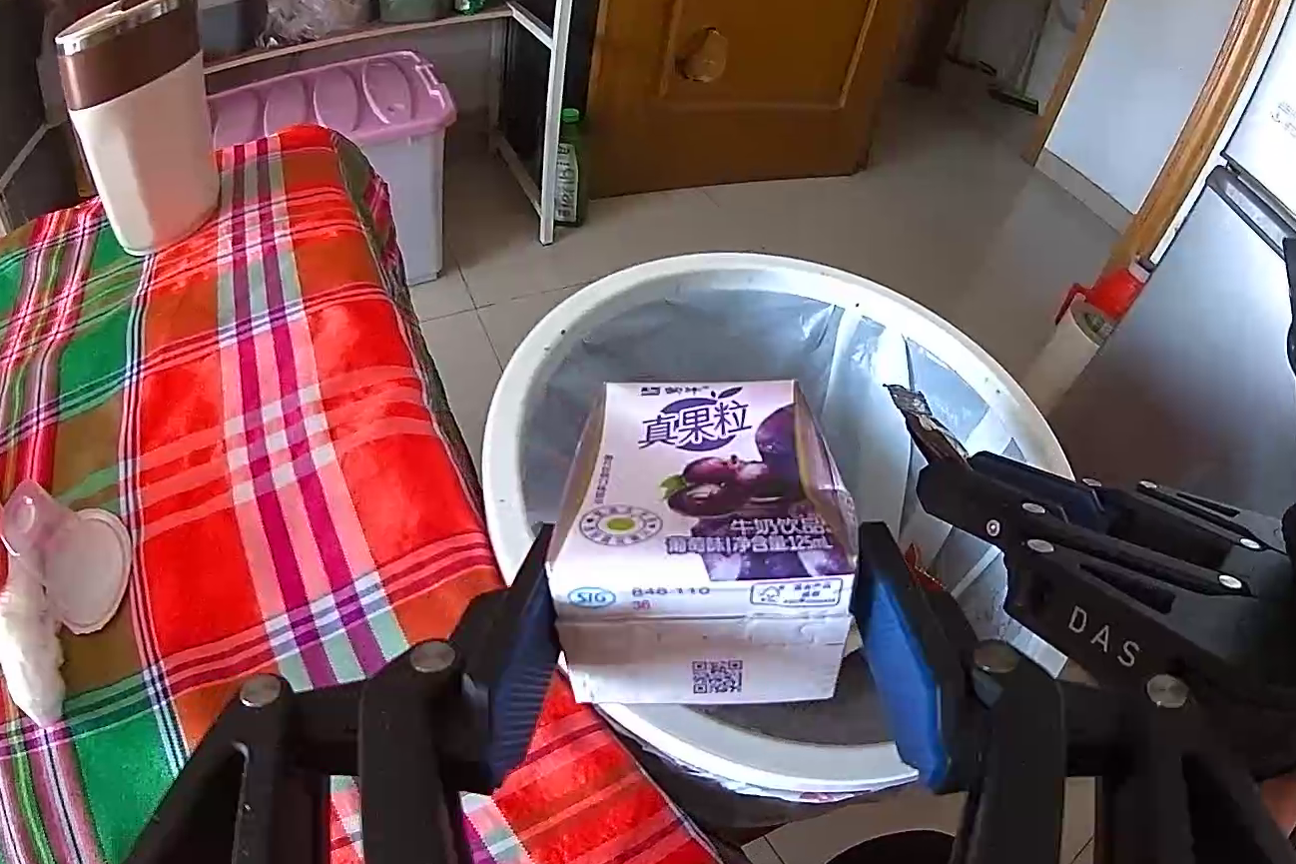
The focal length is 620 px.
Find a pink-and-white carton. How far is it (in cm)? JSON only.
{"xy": [699, 557], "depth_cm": 9.9}
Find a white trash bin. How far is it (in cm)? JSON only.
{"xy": [832, 333], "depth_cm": 31.4}
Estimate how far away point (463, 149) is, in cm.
125.7
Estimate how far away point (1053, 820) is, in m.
0.045
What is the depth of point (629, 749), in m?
0.149
